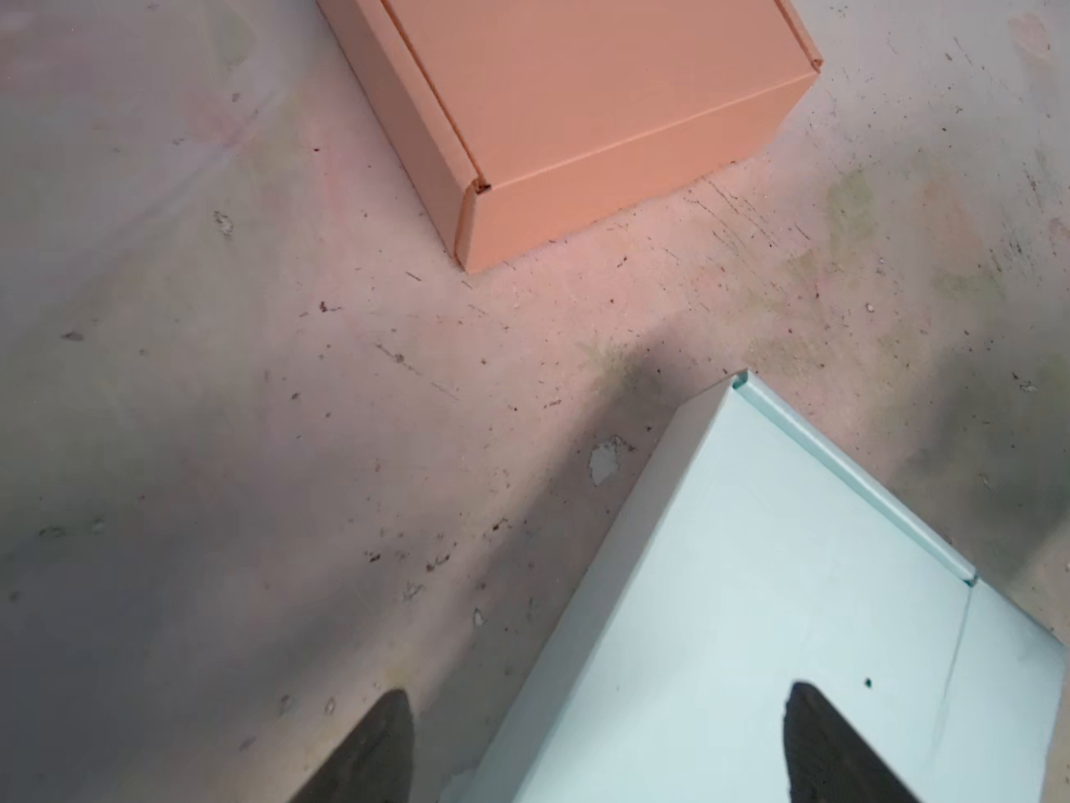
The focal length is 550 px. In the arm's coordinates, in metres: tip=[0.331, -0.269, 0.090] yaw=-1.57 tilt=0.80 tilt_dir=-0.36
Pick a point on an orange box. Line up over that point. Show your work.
Orange box: at (575, 41)
Going straight down, the gripper lands at: (496, 645)
Offset right in the image ≈ 0.008 m
Offset up in the image ≈ 0.169 m
Image right, in the arm's axes = (cos(yaw), sin(yaw)) = (cos(-1.57), sin(-1.57)) = (0.001, -1.000)
Image up, in the arm's axes = (-sin(yaw), cos(yaw)) = (1.000, 0.001)
Move = offset right · image right + offset up · image up = 0.008 · (0.001, -1.000) + 0.169 · (1.000, 0.001) = (0.169, -0.008) m
Target = tip + move = (0.331, -0.269) + (0.169, -0.008) = (0.500, -0.277) m
Length of the move = √(0.169² + (-0.008)²) = 0.169 m
Lined up already (within 0.02 m)? 0.169 ≥ 0.02, so no
